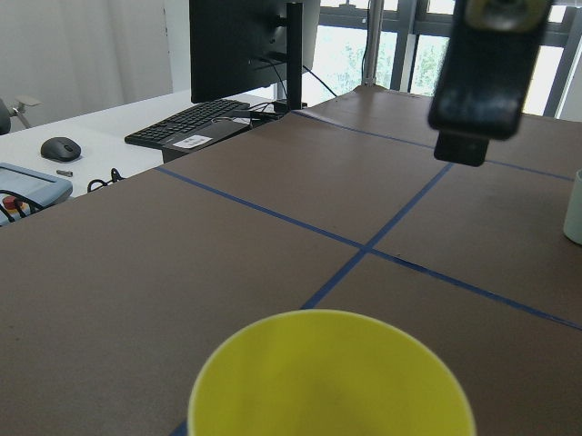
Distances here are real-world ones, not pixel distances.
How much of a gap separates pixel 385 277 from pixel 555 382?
183 mm

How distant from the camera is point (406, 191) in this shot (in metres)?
0.665

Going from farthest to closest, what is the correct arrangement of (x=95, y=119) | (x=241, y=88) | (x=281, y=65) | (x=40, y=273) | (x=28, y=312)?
(x=95, y=119) > (x=281, y=65) > (x=241, y=88) > (x=40, y=273) > (x=28, y=312)

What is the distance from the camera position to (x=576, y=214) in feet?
1.732

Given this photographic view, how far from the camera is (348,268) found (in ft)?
1.603

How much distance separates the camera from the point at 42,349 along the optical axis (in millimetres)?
375

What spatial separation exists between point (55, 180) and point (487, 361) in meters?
0.800

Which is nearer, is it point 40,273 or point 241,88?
point 40,273

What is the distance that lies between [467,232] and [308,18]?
0.856 m

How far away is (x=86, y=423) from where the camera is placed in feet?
1.030

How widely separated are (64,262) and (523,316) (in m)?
0.501

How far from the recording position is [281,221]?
1.892 feet

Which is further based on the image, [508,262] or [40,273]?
[508,262]

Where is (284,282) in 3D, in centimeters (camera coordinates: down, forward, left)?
(6.9, 46.3, 0.7)

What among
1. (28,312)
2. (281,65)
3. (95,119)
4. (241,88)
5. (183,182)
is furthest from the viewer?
(95,119)

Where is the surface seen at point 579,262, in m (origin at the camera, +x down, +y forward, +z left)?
(0.051, 0.510, -0.350)

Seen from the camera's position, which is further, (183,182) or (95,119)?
(95,119)

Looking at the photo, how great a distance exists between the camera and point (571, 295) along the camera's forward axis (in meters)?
0.454

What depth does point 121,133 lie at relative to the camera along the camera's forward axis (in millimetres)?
1137

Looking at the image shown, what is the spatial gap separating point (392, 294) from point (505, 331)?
0.364 feet

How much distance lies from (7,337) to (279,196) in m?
0.380

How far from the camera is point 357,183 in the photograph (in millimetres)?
687

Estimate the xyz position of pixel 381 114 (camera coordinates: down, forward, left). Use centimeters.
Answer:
(-25.1, 101.0, -21.6)
